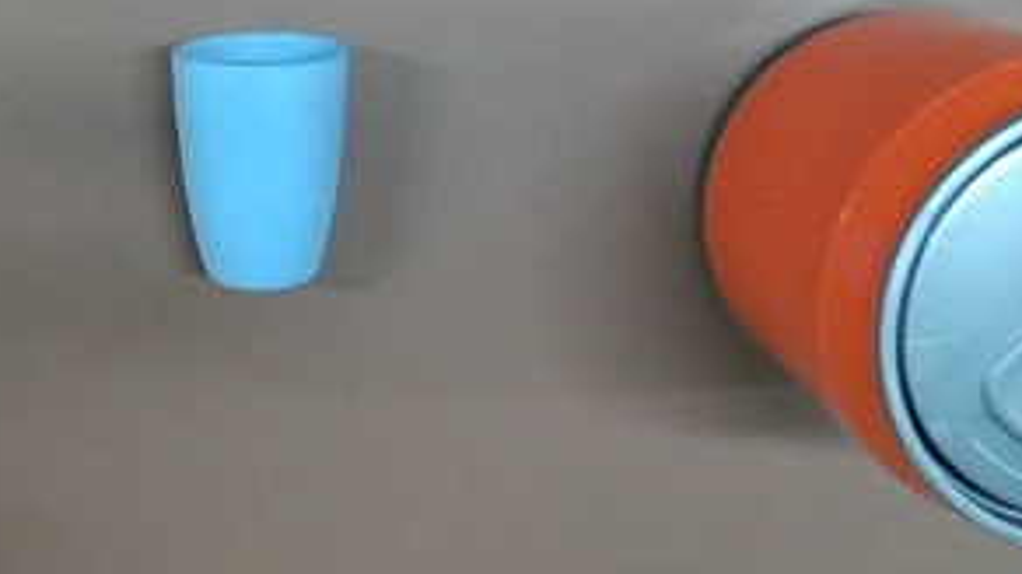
length of the cup @ x=253, y=96 = 12.1 cm.
object width the cup @ x=253, y=96 = 7.0 cm.
the cup @ x=253, y=96 z distance from camera = 58.0 cm.
